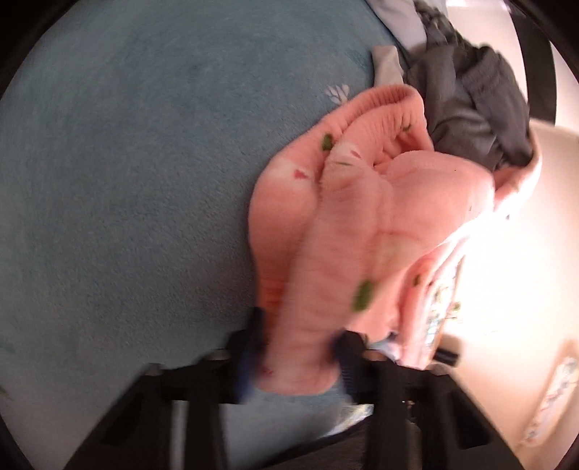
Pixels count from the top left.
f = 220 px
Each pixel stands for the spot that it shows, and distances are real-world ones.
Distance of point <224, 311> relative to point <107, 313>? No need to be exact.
8 cm
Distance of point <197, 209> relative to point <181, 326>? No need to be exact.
7 cm
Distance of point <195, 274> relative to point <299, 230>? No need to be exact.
6 cm
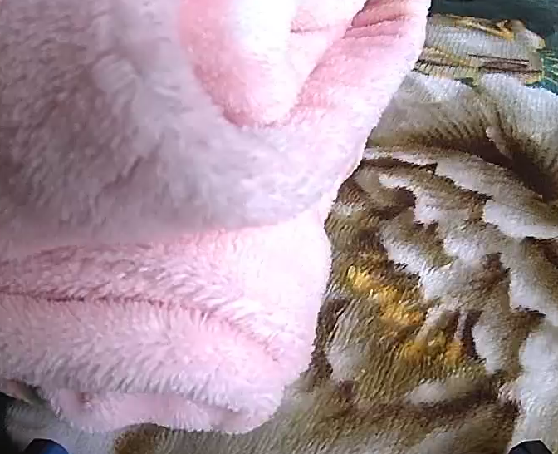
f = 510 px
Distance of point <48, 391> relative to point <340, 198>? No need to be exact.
11 cm
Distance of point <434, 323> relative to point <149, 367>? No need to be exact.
8 cm
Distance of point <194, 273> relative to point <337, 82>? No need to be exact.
5 cm
